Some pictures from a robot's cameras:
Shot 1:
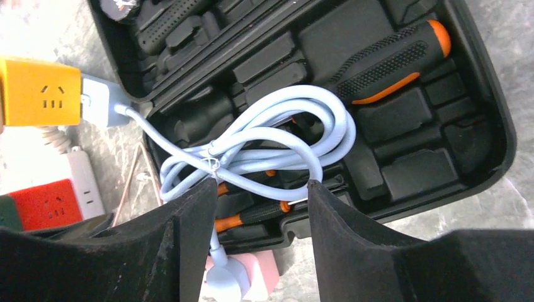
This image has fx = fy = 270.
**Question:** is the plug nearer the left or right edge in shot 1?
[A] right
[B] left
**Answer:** [B]

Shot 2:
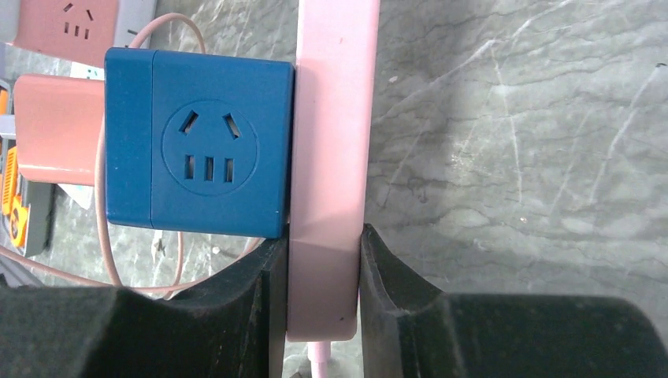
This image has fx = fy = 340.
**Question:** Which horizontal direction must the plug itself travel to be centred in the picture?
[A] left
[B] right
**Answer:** [B]

